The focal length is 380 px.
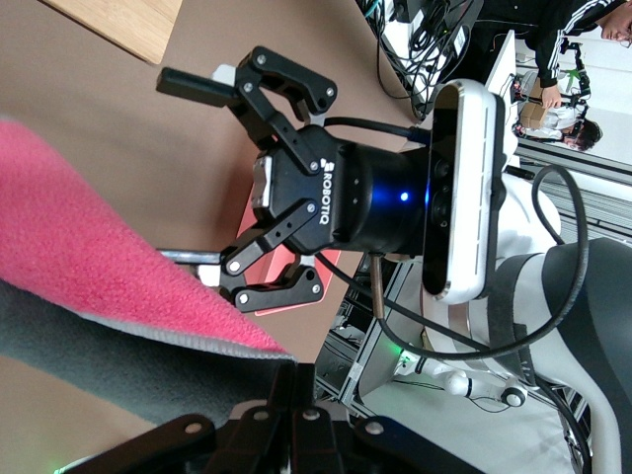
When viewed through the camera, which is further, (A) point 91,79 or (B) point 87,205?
(A) point 91,79

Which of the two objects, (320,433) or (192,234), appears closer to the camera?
(320,433)

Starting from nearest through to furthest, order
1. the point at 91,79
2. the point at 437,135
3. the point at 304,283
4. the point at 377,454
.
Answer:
the point at 377,454, the point at 437,135, the point at 304,283, the point at 91,79

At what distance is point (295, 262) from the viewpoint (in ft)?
0.85

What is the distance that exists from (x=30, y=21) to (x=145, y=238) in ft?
0.95

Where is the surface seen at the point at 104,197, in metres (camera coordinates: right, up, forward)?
(-0.278, 0.056, 0.491)

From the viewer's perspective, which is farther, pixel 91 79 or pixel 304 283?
pixel 91 79

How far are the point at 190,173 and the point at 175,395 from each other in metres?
0.47

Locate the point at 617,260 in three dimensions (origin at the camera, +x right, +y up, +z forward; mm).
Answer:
(184, -12, 234)

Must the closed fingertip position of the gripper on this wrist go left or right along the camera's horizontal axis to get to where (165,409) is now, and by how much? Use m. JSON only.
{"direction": "left", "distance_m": 0.060}

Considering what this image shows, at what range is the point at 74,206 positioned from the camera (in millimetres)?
183

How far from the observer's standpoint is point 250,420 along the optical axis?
0.11m

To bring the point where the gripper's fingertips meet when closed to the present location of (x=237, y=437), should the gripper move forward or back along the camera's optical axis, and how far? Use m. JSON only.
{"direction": "back", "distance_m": 0.062}

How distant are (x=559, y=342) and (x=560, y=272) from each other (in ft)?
0.14

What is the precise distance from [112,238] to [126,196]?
0.38 metres

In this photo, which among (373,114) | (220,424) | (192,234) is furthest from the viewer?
(373,114)

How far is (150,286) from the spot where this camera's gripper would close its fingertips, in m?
0.08

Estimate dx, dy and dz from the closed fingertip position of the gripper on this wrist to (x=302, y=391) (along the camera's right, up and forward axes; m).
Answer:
(0.005, 0.009, -0.028)

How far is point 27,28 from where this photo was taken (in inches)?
14.40

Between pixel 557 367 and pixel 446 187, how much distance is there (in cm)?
14.2

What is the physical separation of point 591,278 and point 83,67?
507mm

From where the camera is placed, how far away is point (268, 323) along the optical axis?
95.4 cm

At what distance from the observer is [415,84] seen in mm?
1098

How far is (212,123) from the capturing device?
585 mm

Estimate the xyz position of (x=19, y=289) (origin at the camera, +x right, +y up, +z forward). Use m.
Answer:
(-0.141, -0.023, 0.178)

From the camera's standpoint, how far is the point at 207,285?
211mm

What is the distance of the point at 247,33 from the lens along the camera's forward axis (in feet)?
1.88
